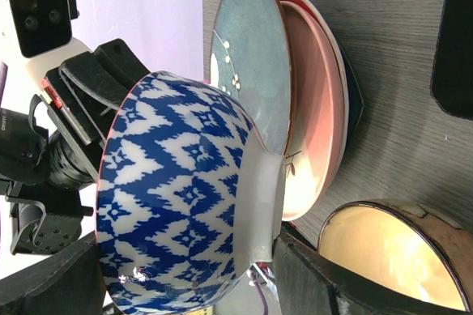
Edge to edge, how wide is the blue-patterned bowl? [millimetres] 72 mm
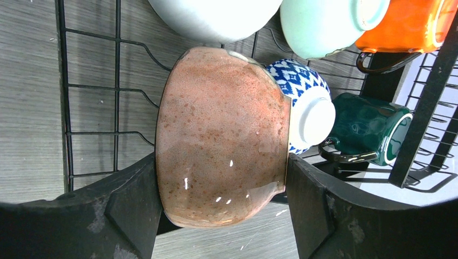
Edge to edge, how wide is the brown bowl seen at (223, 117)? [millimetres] 71 mm
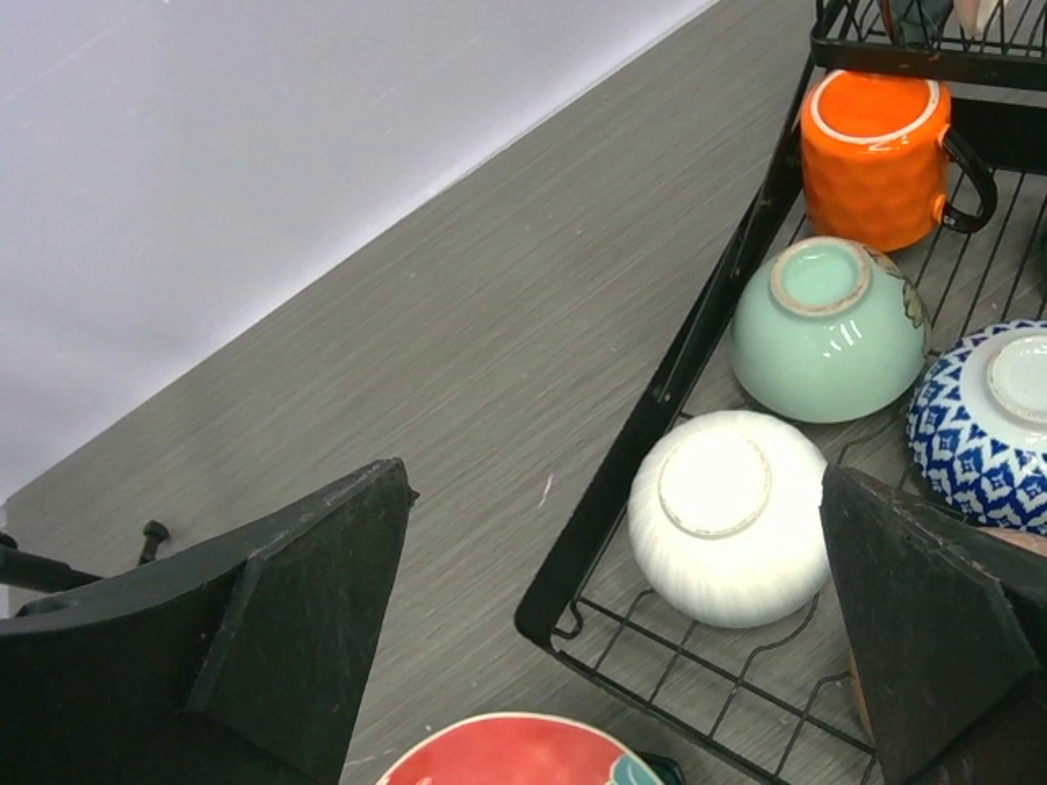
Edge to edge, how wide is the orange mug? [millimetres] 95 mm
